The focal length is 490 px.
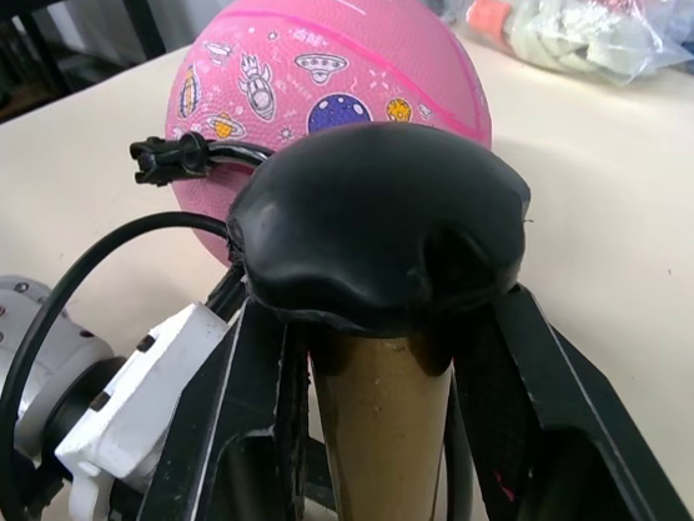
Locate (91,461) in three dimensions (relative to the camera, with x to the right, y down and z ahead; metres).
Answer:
(-0.066, 0.052, 0.123)

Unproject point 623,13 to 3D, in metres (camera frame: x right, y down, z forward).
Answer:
(0.246, -0.220, 0.433)

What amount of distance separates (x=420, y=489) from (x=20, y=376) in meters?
0.127

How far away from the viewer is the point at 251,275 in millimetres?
65

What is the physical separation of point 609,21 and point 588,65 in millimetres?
38

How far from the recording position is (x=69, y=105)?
0.617m

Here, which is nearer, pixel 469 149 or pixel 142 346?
pixel 469 149

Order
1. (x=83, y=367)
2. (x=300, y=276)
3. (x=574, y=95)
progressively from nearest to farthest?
(x=300, y=276), (x=83, y=367), (x=574, y=95)

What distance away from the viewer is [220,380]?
63 millimetres

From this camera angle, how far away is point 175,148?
6.96 inches

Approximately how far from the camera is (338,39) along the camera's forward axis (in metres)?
0.196

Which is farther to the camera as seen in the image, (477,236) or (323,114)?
(323,114)

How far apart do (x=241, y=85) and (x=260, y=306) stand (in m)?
0.150

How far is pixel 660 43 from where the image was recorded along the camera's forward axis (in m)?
0.421

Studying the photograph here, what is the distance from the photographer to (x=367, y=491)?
108 mm

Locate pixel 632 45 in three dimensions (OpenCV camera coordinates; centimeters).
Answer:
(24.8, -18.7, 42.4)

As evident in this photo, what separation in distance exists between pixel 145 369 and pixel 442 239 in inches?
3.65

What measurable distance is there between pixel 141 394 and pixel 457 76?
0.591ft

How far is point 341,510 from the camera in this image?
0.116 m

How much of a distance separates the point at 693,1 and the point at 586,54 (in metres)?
0.090

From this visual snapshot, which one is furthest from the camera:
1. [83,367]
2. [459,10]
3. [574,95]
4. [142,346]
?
[459,10]

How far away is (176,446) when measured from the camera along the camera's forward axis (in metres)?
0.058

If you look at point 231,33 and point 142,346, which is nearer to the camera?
point 142,346
